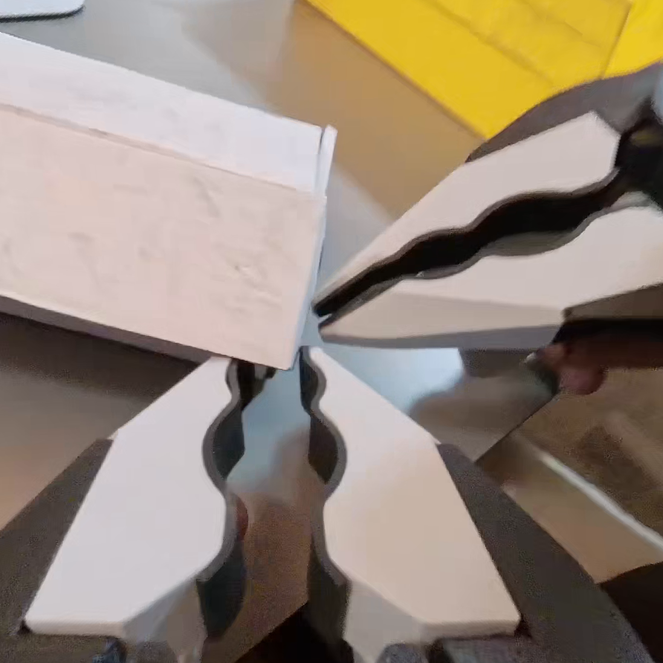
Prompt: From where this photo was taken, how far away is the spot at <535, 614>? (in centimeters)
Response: The depth is 6.4 centimeters.

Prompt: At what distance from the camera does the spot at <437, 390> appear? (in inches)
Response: It's 8.8 inches away.

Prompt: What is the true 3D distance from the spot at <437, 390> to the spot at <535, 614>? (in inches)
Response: roughly 6.4 inches

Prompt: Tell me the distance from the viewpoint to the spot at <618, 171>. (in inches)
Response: 6.7 inches, roughly.

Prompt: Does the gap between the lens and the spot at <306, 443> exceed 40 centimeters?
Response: No.

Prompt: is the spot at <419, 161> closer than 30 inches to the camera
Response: Yes.

